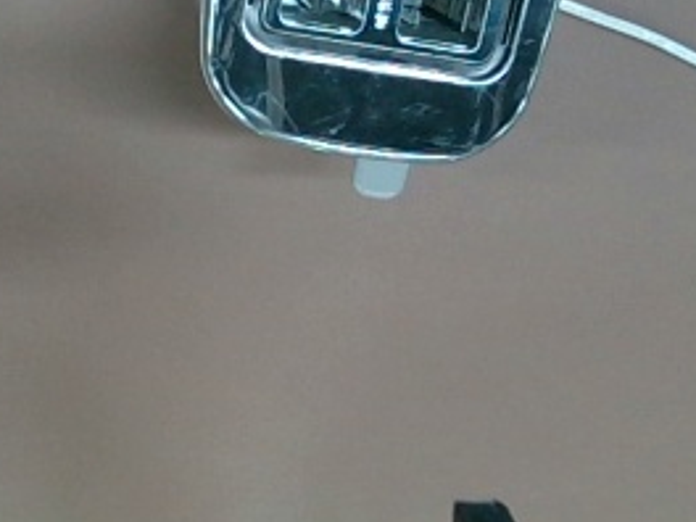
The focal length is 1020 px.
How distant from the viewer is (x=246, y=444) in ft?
2.316

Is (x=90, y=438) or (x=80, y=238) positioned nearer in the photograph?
(x=80, y=238)

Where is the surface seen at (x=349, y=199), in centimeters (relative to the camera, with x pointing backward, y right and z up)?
(-65.4, 0.0, 4.0)

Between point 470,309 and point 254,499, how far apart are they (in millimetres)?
199

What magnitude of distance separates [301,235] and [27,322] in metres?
0.186

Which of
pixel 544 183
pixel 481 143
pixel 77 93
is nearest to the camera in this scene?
pixel 481 143

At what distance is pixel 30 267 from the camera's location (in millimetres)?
637

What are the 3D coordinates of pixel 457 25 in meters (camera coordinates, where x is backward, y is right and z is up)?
(-0.471, 0.050, 0.109)

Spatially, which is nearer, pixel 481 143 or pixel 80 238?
pixel 481 143

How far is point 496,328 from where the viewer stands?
70.2cm

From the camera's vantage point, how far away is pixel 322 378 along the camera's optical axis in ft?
2.284

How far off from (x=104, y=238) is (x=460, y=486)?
30.4 centimetres

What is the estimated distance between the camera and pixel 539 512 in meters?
0.760

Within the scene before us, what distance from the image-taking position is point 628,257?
0.697m

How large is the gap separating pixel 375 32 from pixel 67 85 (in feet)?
0.798

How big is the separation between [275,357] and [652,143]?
278 mm

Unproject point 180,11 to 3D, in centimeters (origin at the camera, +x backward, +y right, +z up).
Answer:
(-59.3, -10.0, 14.9)

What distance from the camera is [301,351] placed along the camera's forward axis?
687mm

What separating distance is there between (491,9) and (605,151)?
249 mm

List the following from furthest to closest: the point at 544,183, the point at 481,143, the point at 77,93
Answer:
the point at 544,183
the point at 77,93
the point at 481,143

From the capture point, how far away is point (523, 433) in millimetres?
735

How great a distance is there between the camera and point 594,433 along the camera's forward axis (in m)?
0.743
